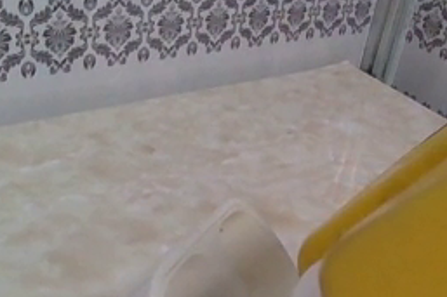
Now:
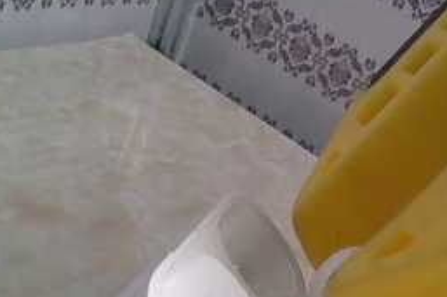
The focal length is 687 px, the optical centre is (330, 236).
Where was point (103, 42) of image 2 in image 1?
[322, 71]
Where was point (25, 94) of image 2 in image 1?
[259, 119]
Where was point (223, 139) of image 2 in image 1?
hidden
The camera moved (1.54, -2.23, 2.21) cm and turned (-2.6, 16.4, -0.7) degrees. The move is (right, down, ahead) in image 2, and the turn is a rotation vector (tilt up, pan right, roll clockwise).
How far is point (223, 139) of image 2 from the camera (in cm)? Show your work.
In image 1: hidden, so can't triangulate
Depth: about 72.0 cm
